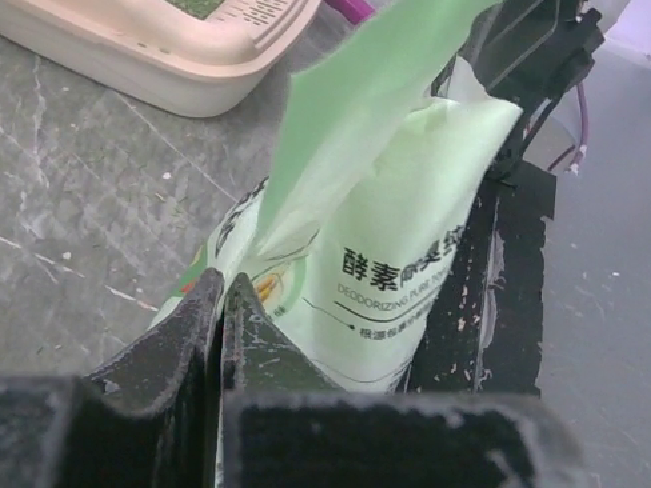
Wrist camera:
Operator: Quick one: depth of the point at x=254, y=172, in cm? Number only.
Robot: 51.3
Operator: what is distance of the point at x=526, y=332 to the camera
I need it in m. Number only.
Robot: 0.508
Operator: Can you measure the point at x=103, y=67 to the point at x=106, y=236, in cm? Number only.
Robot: 15.8
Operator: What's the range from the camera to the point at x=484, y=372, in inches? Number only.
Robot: 18.5
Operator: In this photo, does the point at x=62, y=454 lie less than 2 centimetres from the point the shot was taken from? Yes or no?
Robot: No
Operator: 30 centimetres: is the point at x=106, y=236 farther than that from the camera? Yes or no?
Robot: Yes
